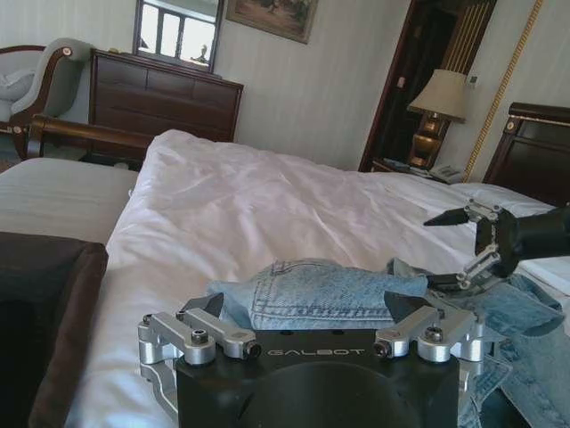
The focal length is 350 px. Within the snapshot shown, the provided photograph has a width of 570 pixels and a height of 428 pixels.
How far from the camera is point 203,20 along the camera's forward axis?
10.130 ft

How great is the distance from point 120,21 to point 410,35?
2700mm

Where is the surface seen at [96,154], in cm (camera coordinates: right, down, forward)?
(-148.0, -51.2, 271.3)

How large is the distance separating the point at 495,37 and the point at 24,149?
3.48 m

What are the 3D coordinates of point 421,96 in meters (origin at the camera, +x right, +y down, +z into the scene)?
(0.995, -0.914, 2.582)

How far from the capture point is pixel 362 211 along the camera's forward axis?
1.11 m

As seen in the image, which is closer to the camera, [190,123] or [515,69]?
[515,69]

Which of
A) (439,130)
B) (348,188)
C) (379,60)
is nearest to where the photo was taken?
(348,188)

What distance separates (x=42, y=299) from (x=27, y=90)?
8.749 feet

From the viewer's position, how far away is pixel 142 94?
280.2 centimetres

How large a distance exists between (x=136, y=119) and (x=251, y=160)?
1902 mm

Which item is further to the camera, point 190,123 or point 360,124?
point 360,124

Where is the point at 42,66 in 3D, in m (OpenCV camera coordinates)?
(-1.664, -1.049, 2.364)

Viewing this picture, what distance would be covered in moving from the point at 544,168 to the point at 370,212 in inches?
61.14

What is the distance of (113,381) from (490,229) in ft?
1.43

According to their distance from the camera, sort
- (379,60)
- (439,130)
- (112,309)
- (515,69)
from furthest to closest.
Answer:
(379,60) → (439,130) → (515,69) → (112,309)

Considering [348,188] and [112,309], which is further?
[348,188]

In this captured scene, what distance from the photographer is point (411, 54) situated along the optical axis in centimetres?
355.2

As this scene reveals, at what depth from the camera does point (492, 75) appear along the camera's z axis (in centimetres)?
246.3

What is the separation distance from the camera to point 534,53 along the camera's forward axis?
2193 millimetres

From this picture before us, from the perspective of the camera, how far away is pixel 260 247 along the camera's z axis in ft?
2.26

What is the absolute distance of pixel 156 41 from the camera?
3053 millimetres

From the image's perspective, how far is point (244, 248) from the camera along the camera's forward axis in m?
0.67
